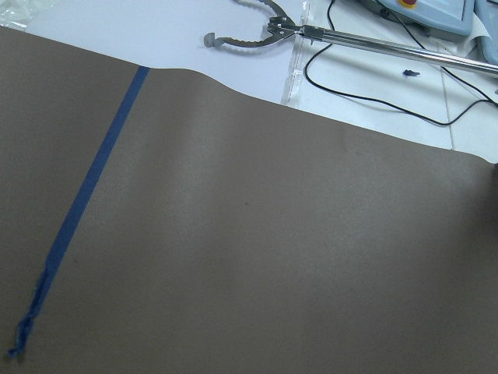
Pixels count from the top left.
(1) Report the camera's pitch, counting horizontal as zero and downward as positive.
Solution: about 58°
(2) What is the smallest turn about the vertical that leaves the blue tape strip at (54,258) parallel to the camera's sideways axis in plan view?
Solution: about 80°
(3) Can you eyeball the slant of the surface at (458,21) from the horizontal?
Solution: about 7°
